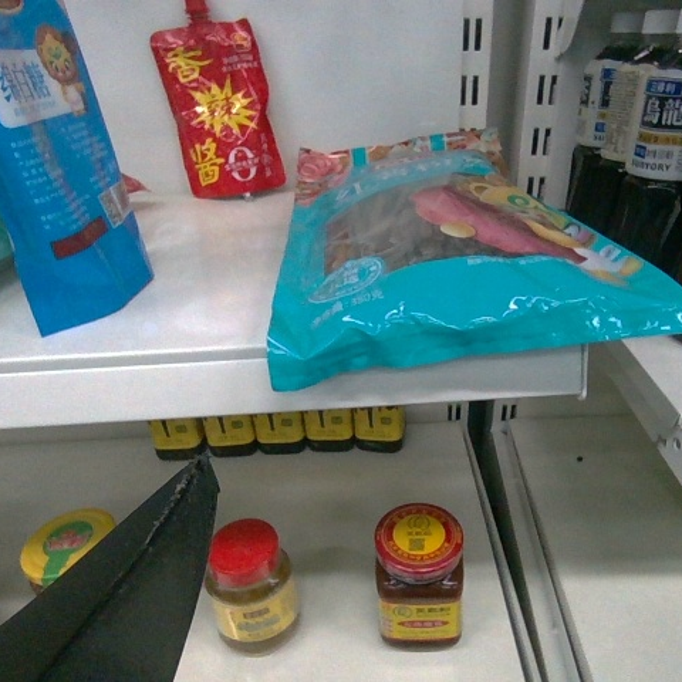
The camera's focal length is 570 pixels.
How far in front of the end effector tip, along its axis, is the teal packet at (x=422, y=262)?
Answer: 8.0 in.
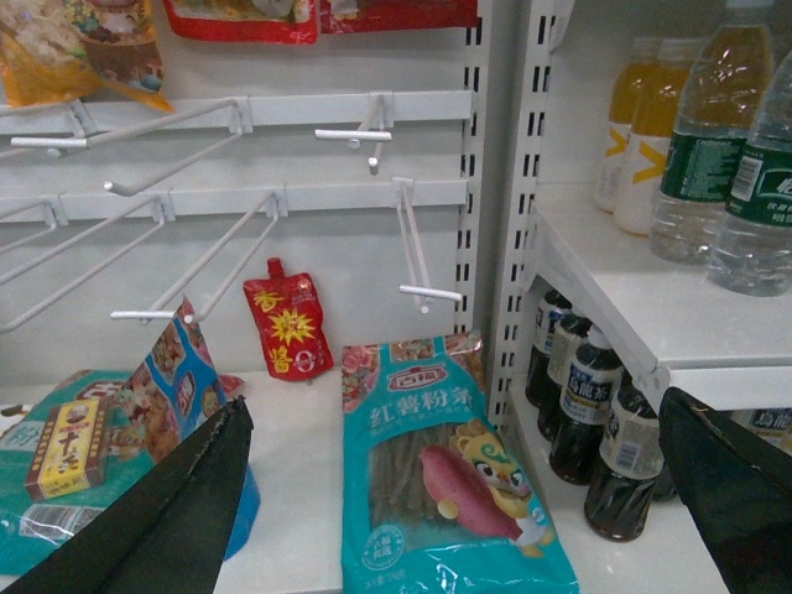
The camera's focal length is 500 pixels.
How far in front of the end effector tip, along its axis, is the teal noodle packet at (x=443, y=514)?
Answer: 8.9 in.
